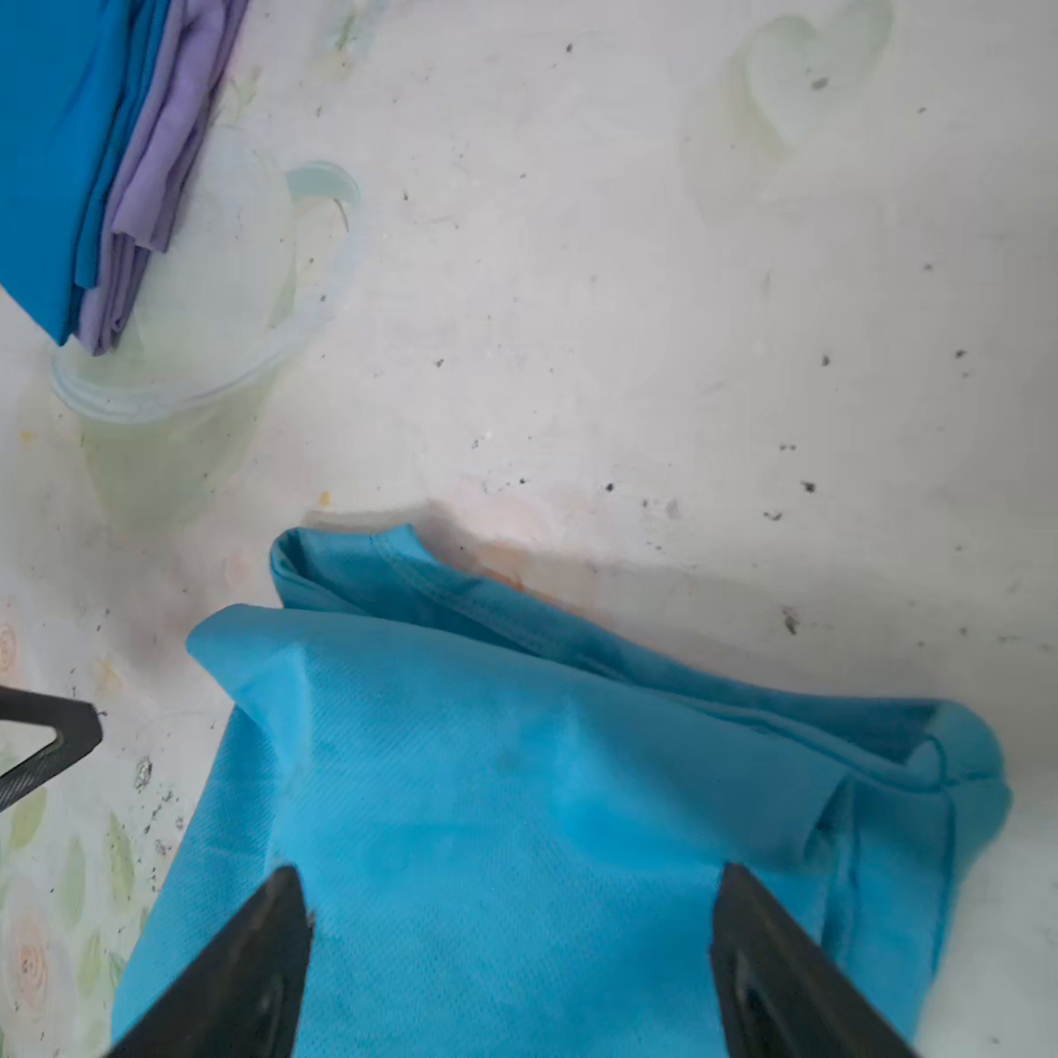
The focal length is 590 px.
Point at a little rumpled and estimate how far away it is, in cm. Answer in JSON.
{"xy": [548, 824], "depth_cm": 14.1}
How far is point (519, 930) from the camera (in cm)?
14.3
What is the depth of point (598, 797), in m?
0.128
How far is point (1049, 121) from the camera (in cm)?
12.5
